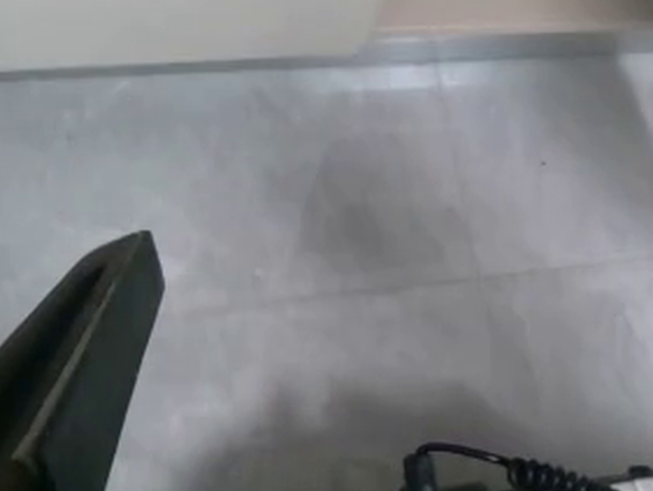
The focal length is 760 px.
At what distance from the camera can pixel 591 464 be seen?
79.6 centimetres

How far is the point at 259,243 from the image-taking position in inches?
31.59

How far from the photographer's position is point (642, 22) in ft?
2.70

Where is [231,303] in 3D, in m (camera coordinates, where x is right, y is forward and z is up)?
(-0.096, 0.781, -0.060)

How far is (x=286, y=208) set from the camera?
81.7 centimetres

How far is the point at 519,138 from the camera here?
0.89 m

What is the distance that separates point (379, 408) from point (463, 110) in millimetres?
360

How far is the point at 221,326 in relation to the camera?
77.3 cm

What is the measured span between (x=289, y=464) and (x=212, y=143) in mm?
342

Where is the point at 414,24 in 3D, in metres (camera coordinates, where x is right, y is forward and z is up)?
(0.088, 0.753, 0.217)

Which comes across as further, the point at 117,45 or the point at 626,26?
the point at 626,26

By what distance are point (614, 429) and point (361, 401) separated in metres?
0.29

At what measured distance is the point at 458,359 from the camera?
80.7cm

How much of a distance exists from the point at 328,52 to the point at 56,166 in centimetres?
29.3

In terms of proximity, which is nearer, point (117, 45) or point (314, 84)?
point (117, 45)

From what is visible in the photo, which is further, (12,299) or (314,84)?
(314,84)

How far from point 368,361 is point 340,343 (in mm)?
35

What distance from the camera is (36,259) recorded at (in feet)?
2.48

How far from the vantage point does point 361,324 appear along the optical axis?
0.80 meters

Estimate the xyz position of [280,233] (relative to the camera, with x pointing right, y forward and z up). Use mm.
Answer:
(-48, 809, 12)

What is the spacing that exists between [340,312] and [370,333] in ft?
0.13
